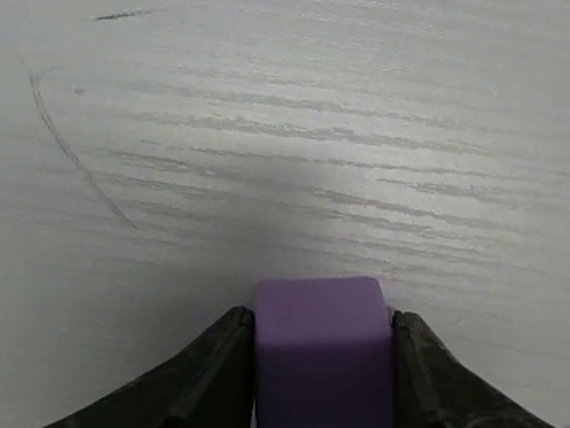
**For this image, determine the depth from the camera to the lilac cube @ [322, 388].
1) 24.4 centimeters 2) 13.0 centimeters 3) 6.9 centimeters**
2)

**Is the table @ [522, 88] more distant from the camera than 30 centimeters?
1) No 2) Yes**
1)

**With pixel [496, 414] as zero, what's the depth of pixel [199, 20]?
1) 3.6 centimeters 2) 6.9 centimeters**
2)

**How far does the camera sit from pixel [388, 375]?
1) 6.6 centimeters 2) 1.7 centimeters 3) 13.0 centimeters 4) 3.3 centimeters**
3)

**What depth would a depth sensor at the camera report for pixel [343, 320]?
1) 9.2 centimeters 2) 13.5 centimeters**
2)

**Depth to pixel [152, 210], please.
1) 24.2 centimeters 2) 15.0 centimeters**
2)

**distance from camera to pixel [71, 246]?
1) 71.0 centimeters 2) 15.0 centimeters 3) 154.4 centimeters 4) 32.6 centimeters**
2)

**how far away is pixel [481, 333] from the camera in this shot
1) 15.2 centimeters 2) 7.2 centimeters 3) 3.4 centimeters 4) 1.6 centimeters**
1)

